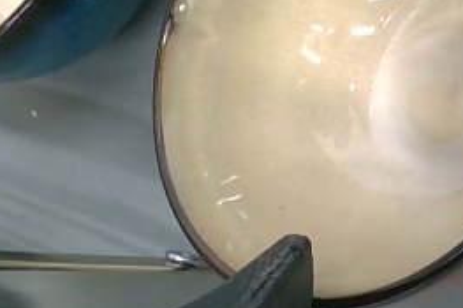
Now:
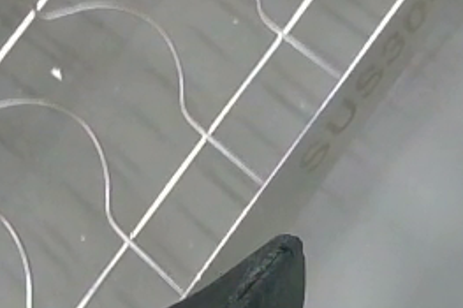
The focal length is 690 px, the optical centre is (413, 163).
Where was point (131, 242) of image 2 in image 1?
out of view
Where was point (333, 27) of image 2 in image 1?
out of view
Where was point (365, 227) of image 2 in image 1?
out of view
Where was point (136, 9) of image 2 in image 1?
out of view
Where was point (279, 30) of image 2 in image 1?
out of view
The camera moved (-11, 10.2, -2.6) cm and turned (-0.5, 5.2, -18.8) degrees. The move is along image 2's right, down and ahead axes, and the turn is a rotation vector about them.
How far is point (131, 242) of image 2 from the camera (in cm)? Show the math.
In image 1: out of view, so can't triangulate
Estimated depth: about 25.4 cm
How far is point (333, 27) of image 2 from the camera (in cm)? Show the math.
In image 1: out of view, so can't triangulate
Estimated depth: about 25.9 cm
